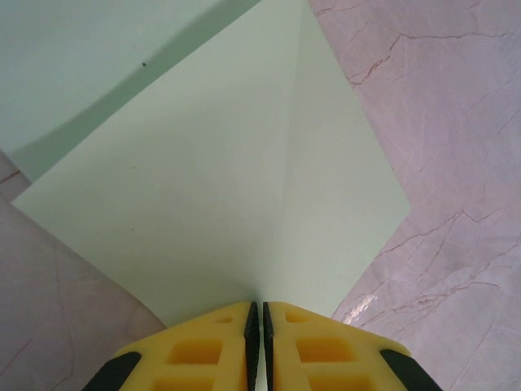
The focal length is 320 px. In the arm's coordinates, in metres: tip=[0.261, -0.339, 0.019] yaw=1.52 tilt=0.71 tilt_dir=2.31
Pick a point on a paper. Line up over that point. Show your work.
Paper: pixel (239, 182)
Where the gripper would land: (254, 315)
Gap right in the picture ≈ -0.005 m
Gap up in the picture ≈ 0.040 m
Picture right, in the arm's axes = (cos(yaw), sin(yaw)) = (cos(1.52), sin(1.52)) = (0.051, 0.999)
Picture up, in the arm's axes = (-sin(yaw), cos(yaw)) = (-0.999, 0.051)
Move = gap right × picture right + gap up × picture up = -0.005 × (0.051, 0.999) + 0.040 × (-0.999, 0.051) = (-0.040, -0.003) m
Target = tip + move = (0.261, -0.339) + (-0.040, -0.003) = (0.221, -0.342) m
Distance to move = √((-0.040)² + (-0.003)²) = 0.040 m
Lined up already (within 0.02 m)? 0.040 ≥ 0.02, so no
